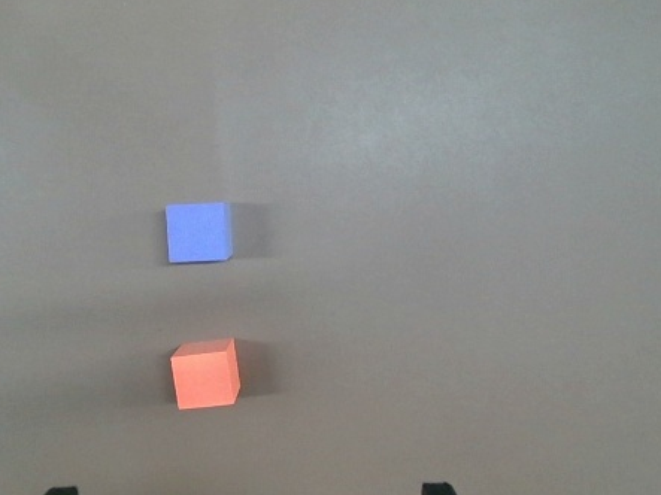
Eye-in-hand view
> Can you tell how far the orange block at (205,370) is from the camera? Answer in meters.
It's roughly 0.628 m from the lens.
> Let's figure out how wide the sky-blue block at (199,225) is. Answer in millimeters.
It's about 66 mm across.
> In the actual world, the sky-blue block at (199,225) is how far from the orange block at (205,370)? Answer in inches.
My estimate is 6.2 in.
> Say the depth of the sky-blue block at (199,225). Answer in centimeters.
That's 60.1 cm.
